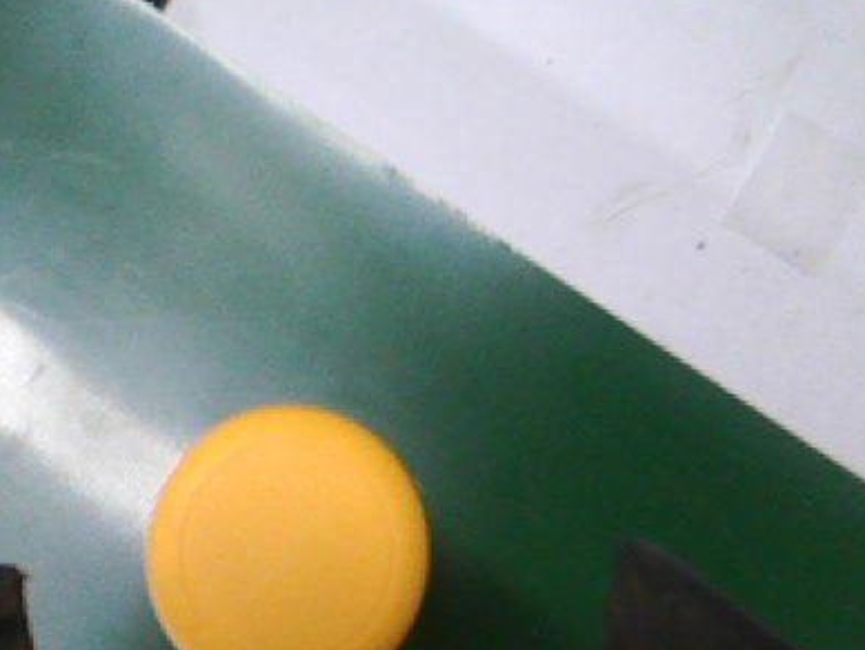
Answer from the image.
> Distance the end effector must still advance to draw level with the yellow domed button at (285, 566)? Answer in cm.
Something like 2.8 cm.
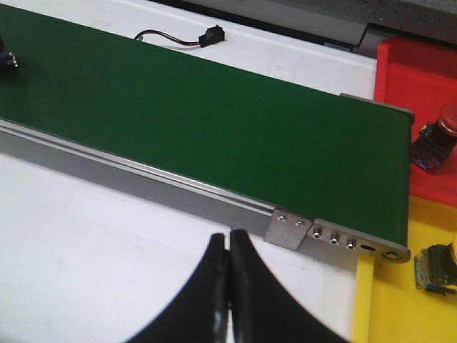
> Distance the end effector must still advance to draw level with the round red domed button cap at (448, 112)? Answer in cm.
Something like 25.6 cm.
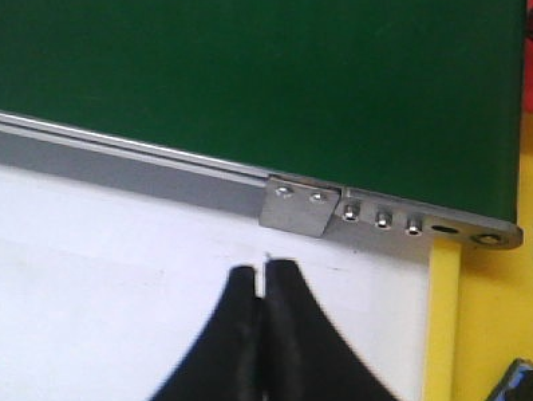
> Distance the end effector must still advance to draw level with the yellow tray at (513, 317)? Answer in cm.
Something like 18.6 cm.
